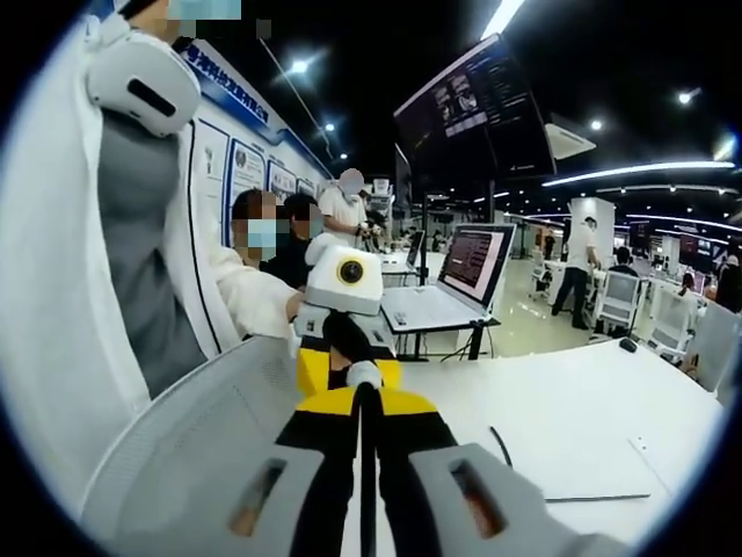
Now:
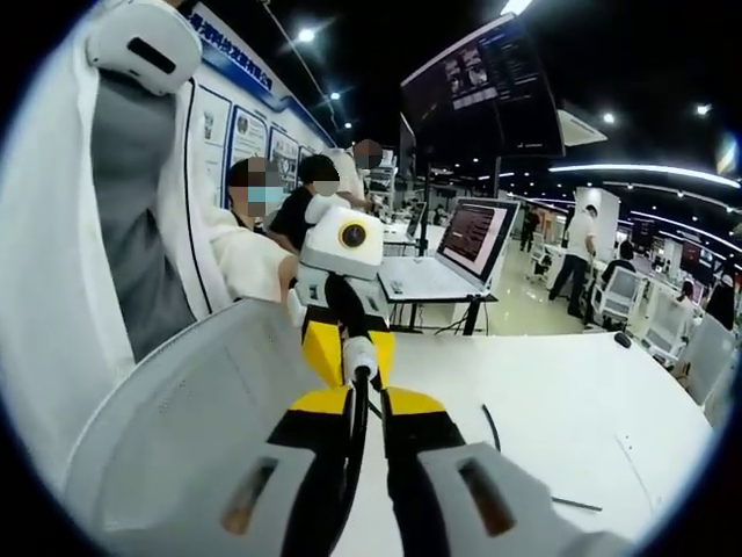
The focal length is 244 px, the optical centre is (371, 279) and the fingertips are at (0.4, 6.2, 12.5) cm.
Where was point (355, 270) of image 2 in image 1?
[357, 307]
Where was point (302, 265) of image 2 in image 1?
[304, 303]
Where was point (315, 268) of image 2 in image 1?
[317, 306]
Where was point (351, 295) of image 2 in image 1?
[356, 330]
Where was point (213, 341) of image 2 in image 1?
[226, 378]
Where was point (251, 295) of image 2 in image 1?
[259, 332]
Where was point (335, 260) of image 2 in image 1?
[336, 297]
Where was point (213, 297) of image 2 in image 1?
[222, 336]
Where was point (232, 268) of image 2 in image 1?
[240, 307]
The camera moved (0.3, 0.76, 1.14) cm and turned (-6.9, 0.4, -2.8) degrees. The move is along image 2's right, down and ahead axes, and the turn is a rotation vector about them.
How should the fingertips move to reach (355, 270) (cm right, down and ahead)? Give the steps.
In image 1: (357, 307)
Lens distortion: small
Without the rotation = (357, 307) rotated by (6.9, -0.4, 2.8) degrees = (355, 277)
Disparity in y = 277 - 270 = 7 px, too small to triangulate
Depth by eye ≈ 23.8 cm
Right of the camera = (x - centre x) * depth / focal length = (355 - 371) * 23.8 / 244 = -1.6 cm
Down from the camera = (y - centre y) * depth / focal length = (270 - 279) * 23.8 / 244 = -0.9 cm
From the fingertips = (right, down, depth) - fingertips = (-1.6, -0.9, 23.8) - (0.4, 6.2, 12.5) = (-2.0, -7.1, 11.3) cm
Would closing now pinch that exact spot? no
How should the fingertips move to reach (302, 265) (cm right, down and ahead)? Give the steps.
In image 1: (304, 303)
Lens distortion: small
Without the rotation = (304, 303) rotated by (6.9, -0.4, 2.8) degrees = (302, 270)
Disparity in y = 270 - 265 = 5 px, too small to triangulate
Depth by eye ≈ 22.8 cm
Right of the camera ≈ -6.7 cm
Down from the camera ≈ -1.3 cm
From the fingertips = (right, down, depth) - fingertips = (-6.7, -1.3, 22.8) - (0.4, 6.2, 12.5) = (-7.1, -7.5, 10.3) cm
Would closing now pinch that exact spot? no
